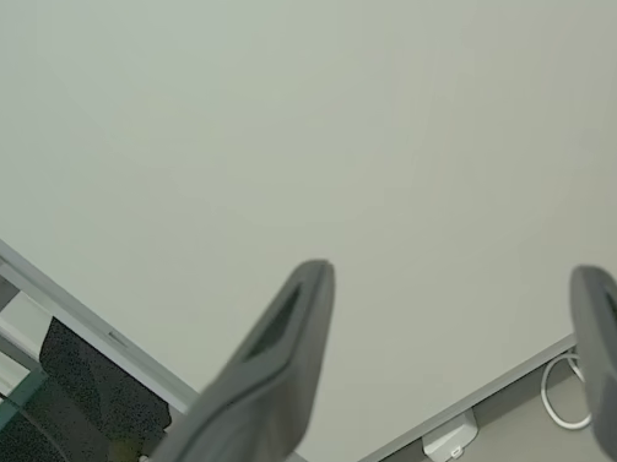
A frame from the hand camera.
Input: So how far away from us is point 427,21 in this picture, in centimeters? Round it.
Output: It's about 66 cm away.
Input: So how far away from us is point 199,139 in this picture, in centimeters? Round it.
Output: It's about 80 cm away.
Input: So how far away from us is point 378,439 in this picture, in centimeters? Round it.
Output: It's about 98 cm away.
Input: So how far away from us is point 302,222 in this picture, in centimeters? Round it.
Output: It's about 82 cm away.
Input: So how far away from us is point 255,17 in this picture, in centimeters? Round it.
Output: It's about 71 cm away.
